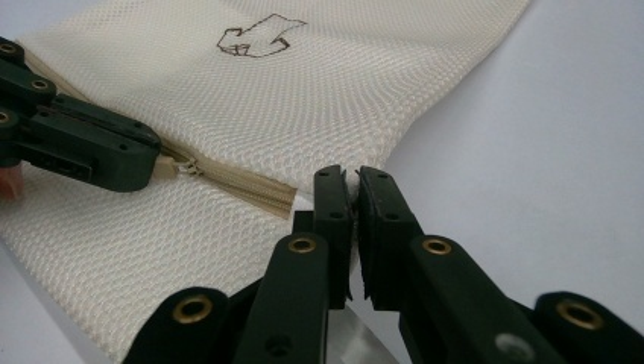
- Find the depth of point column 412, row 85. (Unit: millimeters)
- around 184 millimeters
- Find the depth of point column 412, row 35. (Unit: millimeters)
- around 242 millimeters
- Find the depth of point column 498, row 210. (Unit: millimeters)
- around 159 millimeters
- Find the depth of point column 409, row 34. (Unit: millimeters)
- around 243 millimeters
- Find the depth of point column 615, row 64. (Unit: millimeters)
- around 218 millimeters
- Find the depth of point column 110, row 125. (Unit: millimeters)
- around 109 millimeters
